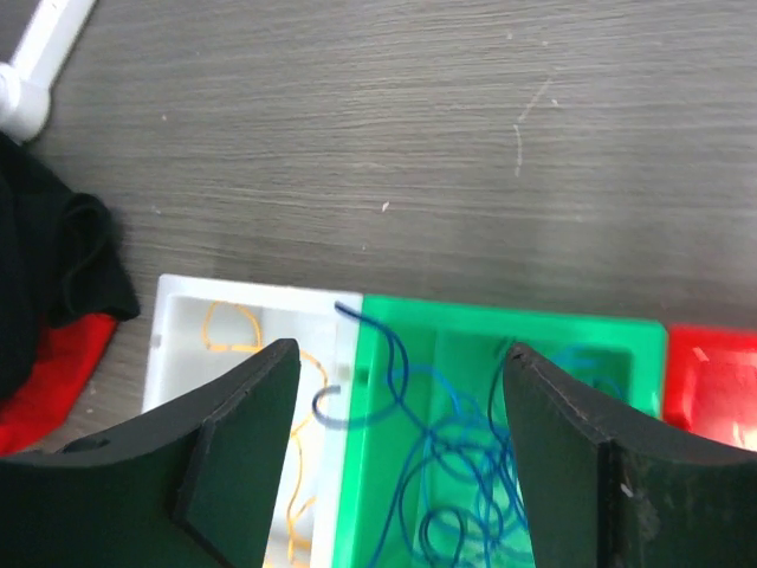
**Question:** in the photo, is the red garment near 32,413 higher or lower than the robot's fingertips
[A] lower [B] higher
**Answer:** A

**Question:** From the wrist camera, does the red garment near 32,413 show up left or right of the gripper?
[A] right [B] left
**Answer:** B

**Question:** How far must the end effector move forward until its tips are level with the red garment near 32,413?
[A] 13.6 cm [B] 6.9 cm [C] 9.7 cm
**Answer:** C

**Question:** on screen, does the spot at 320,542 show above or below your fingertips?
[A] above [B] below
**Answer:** B

